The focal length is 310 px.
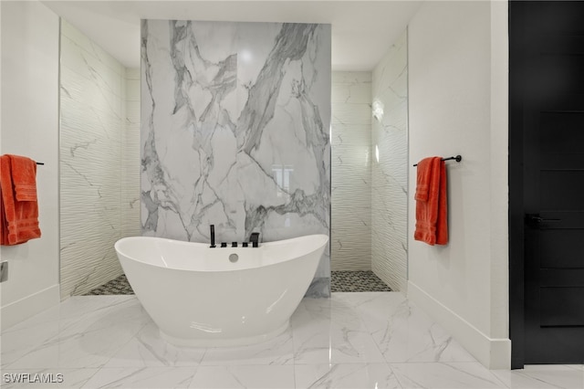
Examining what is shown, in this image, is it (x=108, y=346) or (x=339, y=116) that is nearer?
(x=108, y=346)

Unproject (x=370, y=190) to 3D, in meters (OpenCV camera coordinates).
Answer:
(1.00, -0.05, 3.91)

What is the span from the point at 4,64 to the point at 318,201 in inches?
101

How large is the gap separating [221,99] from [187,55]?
494 mm

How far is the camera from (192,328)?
189 centimetres

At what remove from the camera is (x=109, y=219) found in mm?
3510

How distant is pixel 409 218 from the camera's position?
9.37 feet

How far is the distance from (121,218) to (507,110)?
12.9 feet

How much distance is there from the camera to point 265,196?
111 inches

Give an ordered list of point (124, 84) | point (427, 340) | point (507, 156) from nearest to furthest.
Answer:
point (507, 156), point (427, 340), point (124, 84)

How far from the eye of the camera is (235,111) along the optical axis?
280cm

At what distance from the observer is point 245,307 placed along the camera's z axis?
6.05 ft

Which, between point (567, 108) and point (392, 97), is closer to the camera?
point (567, 108)

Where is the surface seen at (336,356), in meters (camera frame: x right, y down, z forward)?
(0.26, 0.96, 1.84)

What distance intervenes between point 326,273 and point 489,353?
1.38 metres

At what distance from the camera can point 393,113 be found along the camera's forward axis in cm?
320

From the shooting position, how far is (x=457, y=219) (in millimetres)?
2053

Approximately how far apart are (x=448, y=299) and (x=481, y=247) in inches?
21.5

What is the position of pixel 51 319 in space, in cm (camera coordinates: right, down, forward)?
(-183, 95, 235)

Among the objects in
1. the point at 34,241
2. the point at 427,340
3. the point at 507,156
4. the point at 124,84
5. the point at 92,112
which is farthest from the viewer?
the point at 124,84

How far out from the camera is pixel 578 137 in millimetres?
1736

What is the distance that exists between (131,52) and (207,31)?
1.18 meters

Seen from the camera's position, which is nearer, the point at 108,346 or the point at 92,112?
the point at 108,346
